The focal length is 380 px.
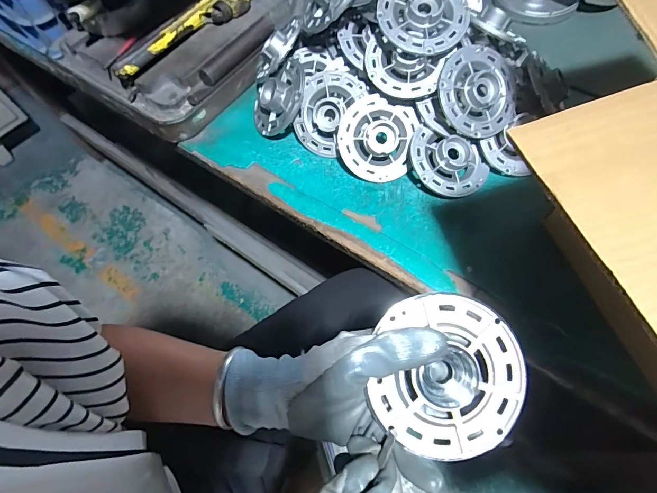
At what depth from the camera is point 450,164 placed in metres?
0.479

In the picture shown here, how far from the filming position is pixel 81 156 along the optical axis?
1.517m

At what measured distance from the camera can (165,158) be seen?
1.443 metres

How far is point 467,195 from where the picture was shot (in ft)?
1.614

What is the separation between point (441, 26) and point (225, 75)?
31.6 cm

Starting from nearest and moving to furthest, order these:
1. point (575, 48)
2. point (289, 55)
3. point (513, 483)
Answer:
point (289, 55) < point (575, 48) < point (513, 483)

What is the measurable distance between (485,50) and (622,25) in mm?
359

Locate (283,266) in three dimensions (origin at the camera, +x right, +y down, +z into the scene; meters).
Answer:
(-0.120, 0.055, 1.013)

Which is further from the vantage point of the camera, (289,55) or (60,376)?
(289,55)

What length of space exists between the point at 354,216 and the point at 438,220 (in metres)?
0.107

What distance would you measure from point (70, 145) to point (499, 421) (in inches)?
72.21

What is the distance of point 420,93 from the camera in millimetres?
475

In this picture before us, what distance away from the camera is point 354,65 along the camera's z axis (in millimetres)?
513

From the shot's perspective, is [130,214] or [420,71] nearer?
[420,71]

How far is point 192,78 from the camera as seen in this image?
0.553 meters

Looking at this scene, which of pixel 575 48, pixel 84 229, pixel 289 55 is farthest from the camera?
pixel 84 229

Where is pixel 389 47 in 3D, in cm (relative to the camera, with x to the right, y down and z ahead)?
(7.8, -25.5, 48.6)

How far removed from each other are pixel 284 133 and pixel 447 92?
235mm

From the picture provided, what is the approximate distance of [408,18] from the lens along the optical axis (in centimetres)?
45.7

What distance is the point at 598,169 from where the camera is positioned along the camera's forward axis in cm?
24.7

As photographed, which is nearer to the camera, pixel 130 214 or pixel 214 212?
pixel 214 212

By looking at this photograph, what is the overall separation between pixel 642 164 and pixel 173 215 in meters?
1.346

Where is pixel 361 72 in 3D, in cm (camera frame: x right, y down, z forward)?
(4.5, -23.7, 51.6)
